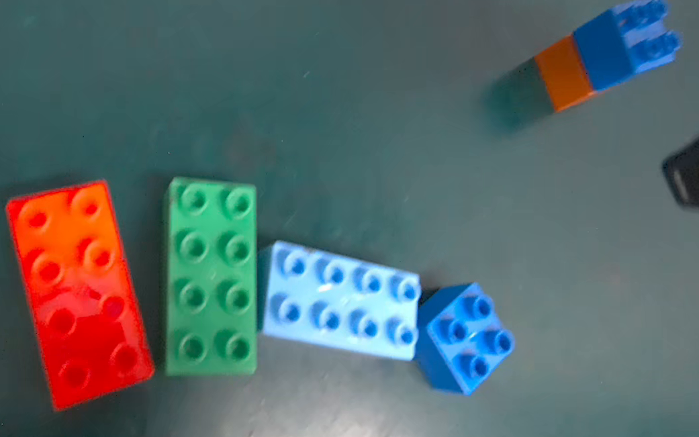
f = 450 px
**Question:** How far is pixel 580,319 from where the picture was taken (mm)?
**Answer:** 257

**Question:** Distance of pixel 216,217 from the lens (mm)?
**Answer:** 154

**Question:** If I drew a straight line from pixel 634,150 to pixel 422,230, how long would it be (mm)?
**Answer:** 153

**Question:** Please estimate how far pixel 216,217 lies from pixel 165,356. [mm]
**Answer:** 49

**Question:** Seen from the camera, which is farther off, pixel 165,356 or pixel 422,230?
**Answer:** pixel 422,230

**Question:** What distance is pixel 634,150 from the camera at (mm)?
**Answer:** 307

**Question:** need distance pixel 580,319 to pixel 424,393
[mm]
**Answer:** 98

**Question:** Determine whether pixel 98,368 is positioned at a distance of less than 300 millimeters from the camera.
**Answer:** Yes.

